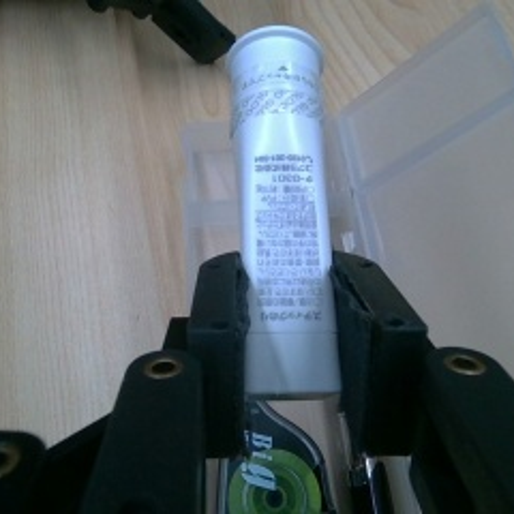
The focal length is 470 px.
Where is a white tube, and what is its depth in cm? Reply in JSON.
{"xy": [294, 273], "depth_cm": 9.5}
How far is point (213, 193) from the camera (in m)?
0.217
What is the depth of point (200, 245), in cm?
20.7
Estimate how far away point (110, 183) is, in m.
0.220
